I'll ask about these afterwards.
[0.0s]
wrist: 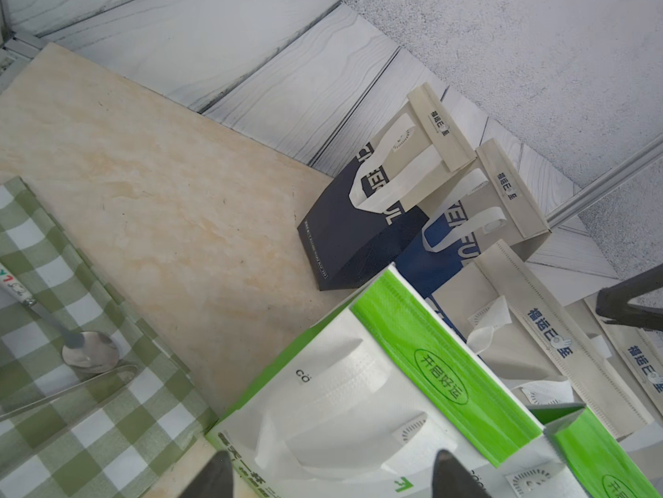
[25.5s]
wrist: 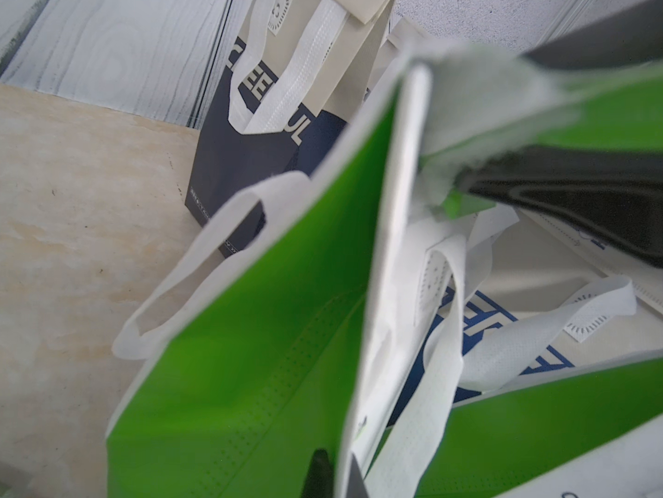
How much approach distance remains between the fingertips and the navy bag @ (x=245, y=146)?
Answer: 22.7 centimetres
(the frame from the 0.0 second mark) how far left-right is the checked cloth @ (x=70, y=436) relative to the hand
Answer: left 20.5 centimetres
